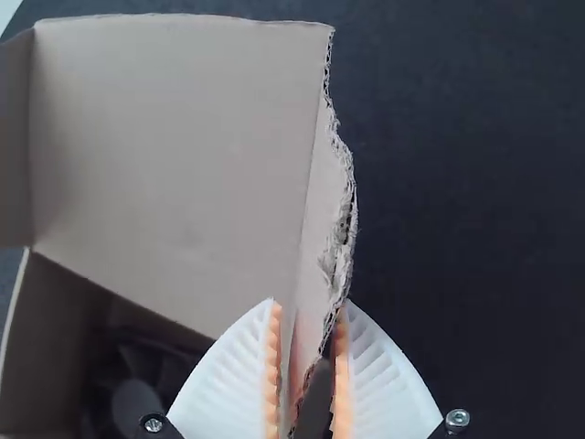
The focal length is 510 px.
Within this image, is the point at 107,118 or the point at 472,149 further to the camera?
the point at 472,149

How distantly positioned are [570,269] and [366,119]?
0.155 metres

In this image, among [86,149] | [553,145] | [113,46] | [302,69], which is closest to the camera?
[302,69]

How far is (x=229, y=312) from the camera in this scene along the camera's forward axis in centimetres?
19.7

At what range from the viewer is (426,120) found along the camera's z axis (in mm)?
292

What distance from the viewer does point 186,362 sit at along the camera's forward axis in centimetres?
27.2

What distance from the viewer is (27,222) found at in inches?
9.37

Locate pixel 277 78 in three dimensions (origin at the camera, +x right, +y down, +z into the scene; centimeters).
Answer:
(-0.7, -5.1, 16.4)

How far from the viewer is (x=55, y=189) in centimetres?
22.5

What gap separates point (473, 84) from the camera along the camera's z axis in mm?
288

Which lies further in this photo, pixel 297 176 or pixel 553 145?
pixel 553 145

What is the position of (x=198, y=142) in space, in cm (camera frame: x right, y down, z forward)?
(-3.8, -3.3, 18.4)

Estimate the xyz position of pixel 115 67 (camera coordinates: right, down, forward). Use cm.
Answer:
(-7.8, -6.9, 19.0)

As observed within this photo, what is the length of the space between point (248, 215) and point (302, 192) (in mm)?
24

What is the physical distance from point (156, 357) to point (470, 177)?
21.1 centimetres

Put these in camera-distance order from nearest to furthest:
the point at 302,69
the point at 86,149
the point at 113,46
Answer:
the point at 302,69 < the point at 113,46 < the point at 86,149

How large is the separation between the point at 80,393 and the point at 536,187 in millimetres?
325

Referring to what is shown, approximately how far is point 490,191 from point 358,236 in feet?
0.267

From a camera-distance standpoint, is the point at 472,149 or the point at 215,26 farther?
the point at 472,149

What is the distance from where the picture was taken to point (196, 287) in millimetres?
201

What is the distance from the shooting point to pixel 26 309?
24.9 cm

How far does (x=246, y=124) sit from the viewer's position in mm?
174

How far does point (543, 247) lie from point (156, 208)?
203 mm
